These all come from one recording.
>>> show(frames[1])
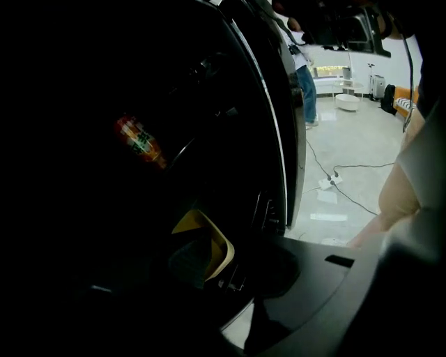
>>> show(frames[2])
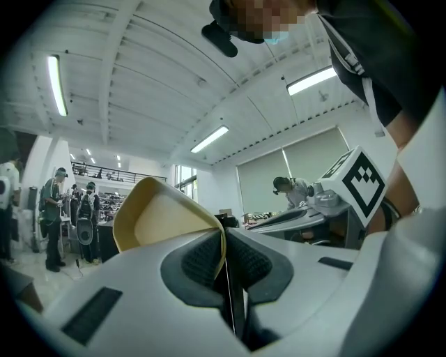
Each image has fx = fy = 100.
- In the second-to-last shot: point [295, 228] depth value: 30.1 inches
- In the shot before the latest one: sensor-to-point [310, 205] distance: 31.6 inches
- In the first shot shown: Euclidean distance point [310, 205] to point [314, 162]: 21.4 inches
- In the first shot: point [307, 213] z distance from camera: 30.8 inches
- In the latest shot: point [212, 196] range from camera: 213.3 inches
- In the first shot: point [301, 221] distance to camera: 30.3 inches
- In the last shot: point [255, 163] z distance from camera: 168.4 inches
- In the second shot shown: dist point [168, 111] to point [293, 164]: 170.3 inches
